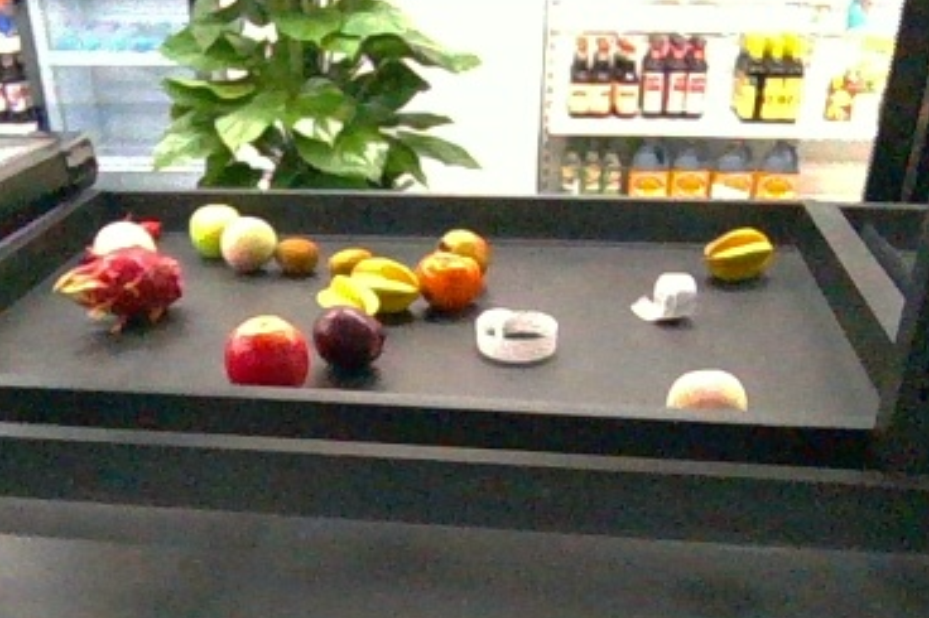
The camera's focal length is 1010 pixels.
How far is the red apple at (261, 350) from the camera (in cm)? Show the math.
True span: about 8.8 cm
Edges: (225, 350), (306, 350)
Span in the image = 306 - 225 = 81 px
Distance = focal length * true span / span in the image = 1010 * 8.8 / 81 = 109.7 cm
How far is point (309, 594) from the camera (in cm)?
80.8
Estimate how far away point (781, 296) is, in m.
1.334
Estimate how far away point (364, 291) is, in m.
1.275
